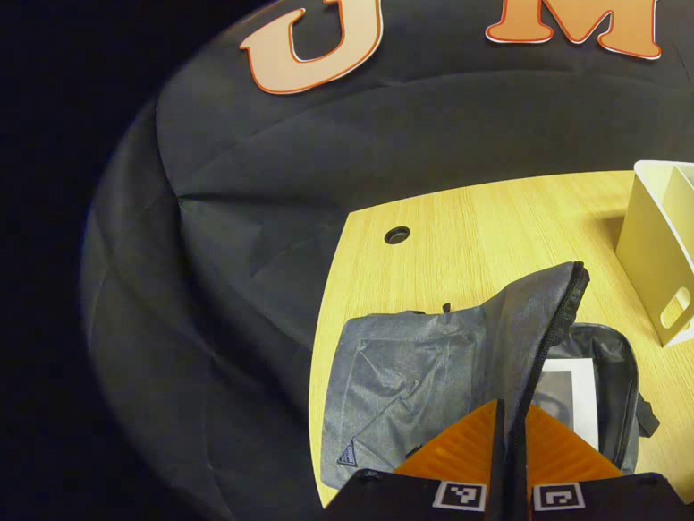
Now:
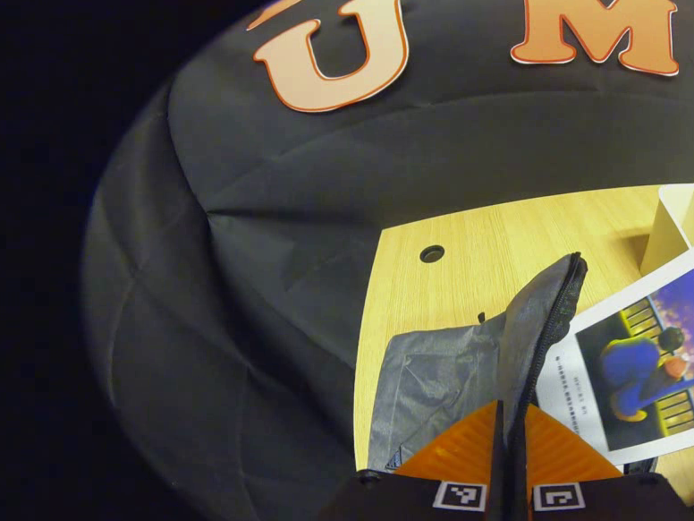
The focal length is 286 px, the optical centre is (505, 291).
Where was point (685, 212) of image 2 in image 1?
[664, 190]
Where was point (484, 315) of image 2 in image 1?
[451, 304]
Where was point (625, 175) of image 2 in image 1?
[602, 158]
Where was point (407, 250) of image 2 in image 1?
[372, 232]
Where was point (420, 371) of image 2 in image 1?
[376, 357]
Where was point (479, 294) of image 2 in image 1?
[443, 276]
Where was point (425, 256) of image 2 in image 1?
[390, 238]
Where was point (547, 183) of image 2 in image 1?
[520, 165]
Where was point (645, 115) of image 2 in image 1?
[624, 97]
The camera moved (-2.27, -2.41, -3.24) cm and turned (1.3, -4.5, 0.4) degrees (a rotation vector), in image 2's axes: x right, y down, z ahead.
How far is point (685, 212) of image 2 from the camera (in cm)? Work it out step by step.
In image 1: (664, 190)
Lens distortion: too large to triangulate
Estimated depth ≈ 42.6 cm
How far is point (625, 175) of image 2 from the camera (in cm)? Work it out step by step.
In image 1: (602, 158)
Lens distortion: too large to triangulate
Estimated depth ≈ 64.8 cm
